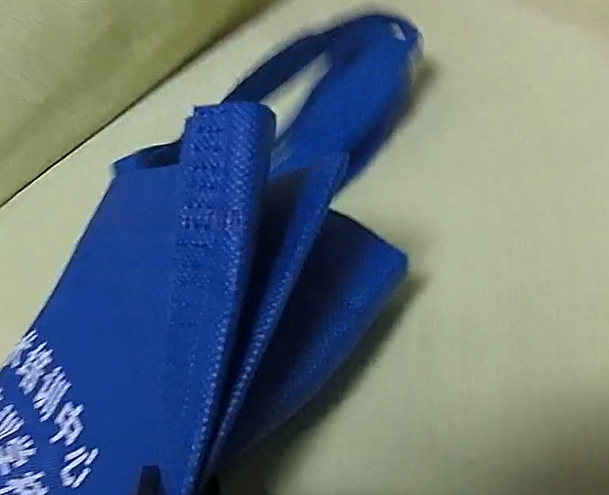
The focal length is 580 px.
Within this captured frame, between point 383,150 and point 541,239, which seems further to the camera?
point 383,150

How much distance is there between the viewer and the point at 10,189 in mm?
446

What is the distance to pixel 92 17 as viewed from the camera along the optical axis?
0.393m

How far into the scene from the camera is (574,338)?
162mm

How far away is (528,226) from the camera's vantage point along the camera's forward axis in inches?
7.92

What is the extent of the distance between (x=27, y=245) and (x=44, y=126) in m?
0.106

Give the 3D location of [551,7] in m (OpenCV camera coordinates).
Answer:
(0.148, -0.141, 0.304)

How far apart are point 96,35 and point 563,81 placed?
0.320 meters

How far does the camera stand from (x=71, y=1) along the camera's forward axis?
381 millimetres

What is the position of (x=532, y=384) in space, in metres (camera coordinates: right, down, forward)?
(0.067, 0.036, 0.158)

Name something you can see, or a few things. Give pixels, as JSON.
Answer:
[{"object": "blue shopping bag", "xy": [68, 396]}]

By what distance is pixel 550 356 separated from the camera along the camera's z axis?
0.162m

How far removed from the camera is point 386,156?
0.261m

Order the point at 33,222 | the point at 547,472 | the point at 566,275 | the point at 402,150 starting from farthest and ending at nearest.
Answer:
the point at 33,222 > the point at 402,150 > the point at 566,275 > the point at 547,472

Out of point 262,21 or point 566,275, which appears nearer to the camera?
point 566,275

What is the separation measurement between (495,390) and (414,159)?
4.76 inches

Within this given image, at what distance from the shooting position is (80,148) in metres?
0.447

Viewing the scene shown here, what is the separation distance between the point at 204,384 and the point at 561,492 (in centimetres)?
9.5
